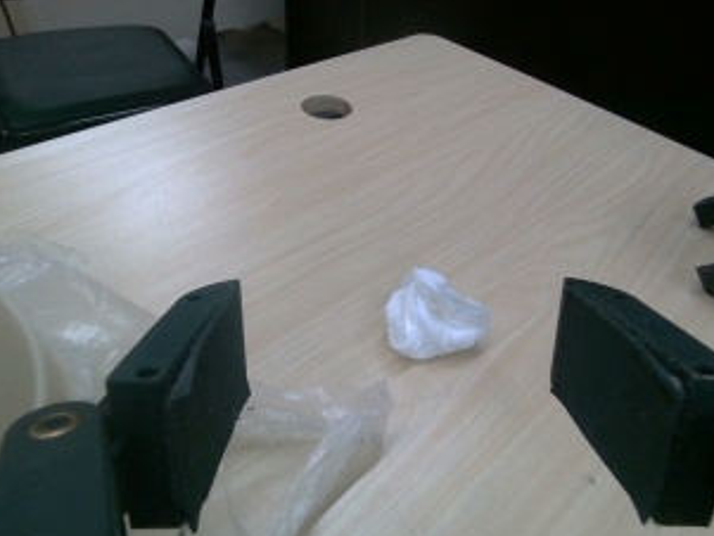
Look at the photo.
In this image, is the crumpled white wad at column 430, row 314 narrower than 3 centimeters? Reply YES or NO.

NO

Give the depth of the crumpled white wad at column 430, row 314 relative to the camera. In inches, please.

~11.4 inches

